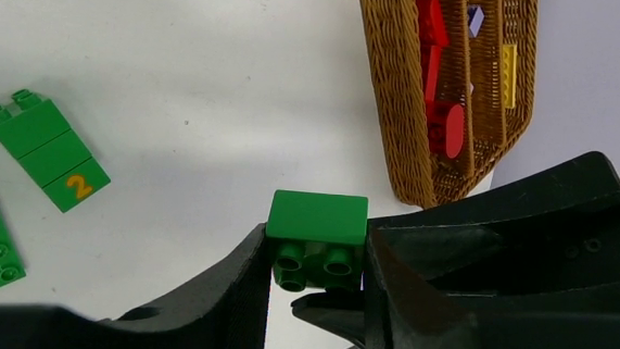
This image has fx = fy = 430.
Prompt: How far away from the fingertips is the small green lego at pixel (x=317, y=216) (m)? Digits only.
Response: 0.016

